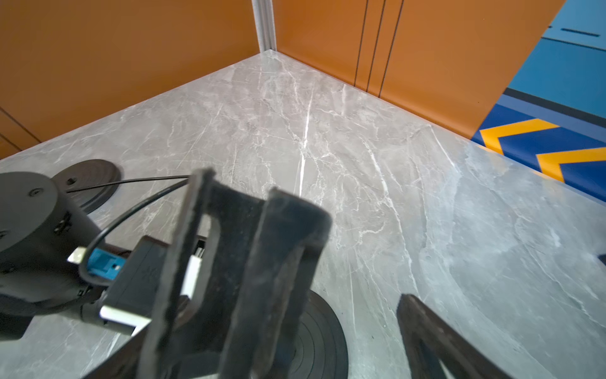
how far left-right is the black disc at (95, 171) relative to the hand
334 mm left
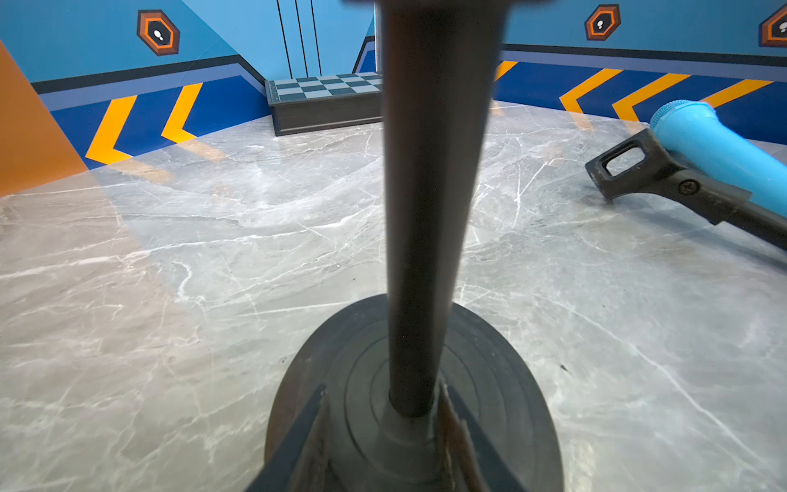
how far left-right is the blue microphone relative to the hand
318 mm right
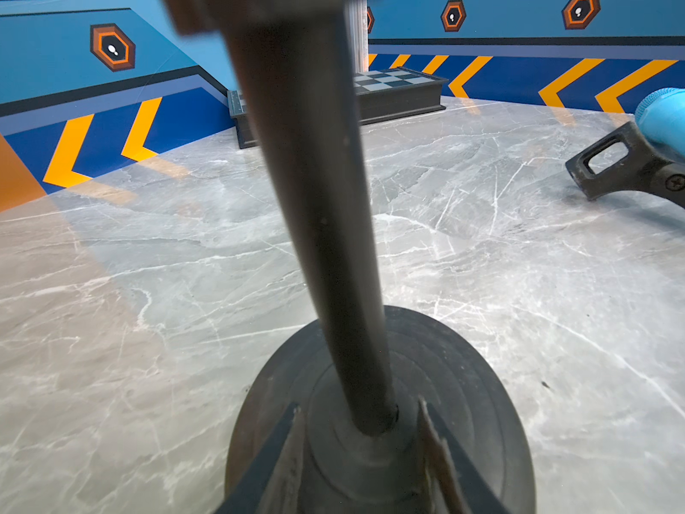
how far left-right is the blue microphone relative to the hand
308 mm right
